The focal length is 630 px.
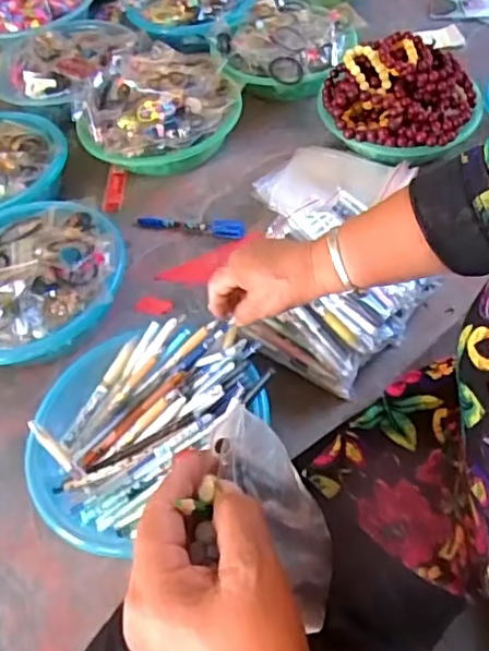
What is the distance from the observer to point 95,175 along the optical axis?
3.162 feet

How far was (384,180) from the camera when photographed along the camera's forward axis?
847 mm

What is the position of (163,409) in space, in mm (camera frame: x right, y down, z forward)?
(-74, 74, 652)

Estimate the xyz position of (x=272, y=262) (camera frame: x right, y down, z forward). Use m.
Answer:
(0.026, -0.058, 0.524)

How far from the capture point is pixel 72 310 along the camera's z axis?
0.735 meters

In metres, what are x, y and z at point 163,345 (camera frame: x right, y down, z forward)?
(-0.080, 0.013, 0.684)

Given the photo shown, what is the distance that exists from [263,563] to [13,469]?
52.7cm

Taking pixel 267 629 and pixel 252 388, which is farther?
pixel 252 388

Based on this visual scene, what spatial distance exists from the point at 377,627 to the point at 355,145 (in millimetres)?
611

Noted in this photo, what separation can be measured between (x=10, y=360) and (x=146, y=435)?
184 mm

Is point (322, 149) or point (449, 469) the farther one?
point (322, 149)

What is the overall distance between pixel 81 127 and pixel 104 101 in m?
0.054

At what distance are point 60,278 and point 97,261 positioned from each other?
0.049 metres

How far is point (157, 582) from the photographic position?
282 millimetres

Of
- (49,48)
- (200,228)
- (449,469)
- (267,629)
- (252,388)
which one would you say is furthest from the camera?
(49,48)

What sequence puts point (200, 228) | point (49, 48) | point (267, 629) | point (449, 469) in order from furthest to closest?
point (49, 48), point (200, 228), point (449, 469), point (267, 629)

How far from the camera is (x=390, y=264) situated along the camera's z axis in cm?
48.4

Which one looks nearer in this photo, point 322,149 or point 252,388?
point 252,388

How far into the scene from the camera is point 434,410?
462mm

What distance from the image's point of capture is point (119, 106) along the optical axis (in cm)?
90.5

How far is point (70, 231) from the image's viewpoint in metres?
0.798

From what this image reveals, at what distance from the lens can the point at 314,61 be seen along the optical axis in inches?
37.76

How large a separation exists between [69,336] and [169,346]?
0.128 m
